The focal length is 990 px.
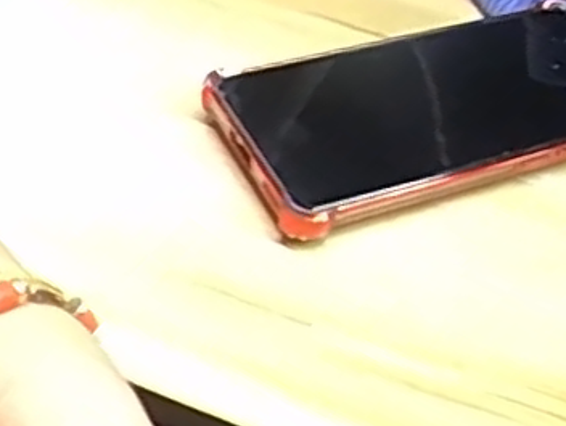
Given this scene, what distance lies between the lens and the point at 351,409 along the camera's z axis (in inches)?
11.09

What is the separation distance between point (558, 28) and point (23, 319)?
0.966 feet

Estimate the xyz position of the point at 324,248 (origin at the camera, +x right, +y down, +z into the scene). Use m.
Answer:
(0.013, 0.011, 0.323)

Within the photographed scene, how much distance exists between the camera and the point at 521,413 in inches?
11.27

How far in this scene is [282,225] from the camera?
320 mm

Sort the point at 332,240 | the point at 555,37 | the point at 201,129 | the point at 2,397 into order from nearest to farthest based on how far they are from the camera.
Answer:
1. the point at 2,397
2. the point at 332,240
3. the point at 201,129
4. the point at 555,37

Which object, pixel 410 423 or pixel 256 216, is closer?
pixel 410 423

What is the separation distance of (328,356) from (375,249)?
0.150 feet

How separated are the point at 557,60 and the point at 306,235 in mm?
168

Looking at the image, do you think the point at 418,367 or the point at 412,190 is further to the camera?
the point at 412,190

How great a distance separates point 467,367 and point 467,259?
43 millimetres

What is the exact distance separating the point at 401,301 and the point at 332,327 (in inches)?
0.96

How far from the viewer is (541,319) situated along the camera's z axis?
30.6 centimetres

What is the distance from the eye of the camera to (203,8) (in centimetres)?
41.3

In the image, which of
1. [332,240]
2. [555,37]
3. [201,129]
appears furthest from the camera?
[555,37]

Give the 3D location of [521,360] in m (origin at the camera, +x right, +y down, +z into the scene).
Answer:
(0.071, 0.044, 0.297)

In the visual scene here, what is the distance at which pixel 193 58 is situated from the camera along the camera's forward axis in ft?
1.267

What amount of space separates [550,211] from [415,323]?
76 mm

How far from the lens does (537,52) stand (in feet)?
1.384

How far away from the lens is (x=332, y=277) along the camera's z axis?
0.316m

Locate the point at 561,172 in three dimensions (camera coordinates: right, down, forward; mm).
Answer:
(102, -15, 360)

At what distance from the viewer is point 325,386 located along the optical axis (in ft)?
0.941

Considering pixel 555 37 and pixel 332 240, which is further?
pixel 555 37
